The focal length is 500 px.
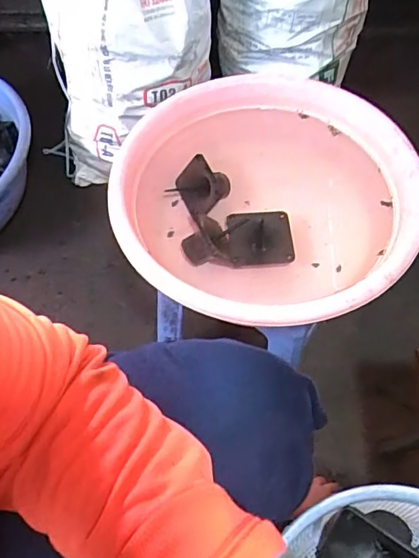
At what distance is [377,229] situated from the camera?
72.8 centimetres

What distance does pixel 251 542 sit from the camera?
0.786 ft

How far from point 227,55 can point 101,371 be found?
55.38 inches

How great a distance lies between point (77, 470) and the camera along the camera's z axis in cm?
26.7

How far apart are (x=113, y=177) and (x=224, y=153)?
0.224 m

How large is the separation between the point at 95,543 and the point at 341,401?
36.99 inches

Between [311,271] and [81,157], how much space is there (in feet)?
2.940

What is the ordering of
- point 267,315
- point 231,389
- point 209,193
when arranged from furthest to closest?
point 209,193 > point 267,315 > point 231,389

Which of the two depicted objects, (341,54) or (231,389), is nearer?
(231,389)

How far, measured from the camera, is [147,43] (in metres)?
1.119

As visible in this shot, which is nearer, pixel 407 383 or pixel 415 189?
pixel 415 189

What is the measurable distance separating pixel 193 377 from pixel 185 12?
1030 mm

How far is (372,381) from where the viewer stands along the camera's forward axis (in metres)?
1.100

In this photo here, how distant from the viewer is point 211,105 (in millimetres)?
798

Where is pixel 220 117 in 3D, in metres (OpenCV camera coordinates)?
(0.018, -0.265, 0.809)

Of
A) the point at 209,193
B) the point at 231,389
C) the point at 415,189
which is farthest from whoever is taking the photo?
the point at 209,193

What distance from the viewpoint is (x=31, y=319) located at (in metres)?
0.294

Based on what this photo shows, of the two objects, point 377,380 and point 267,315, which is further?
point 377,380

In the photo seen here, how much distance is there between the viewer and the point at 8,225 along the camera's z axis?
1.278 m

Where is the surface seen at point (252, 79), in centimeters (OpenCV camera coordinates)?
(7.0, -32.5, 80.5)

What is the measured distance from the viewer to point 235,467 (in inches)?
14.09

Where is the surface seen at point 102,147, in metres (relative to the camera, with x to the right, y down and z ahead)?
(-0.291, -0.357, 1.343)

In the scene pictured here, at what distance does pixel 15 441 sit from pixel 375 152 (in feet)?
2.204
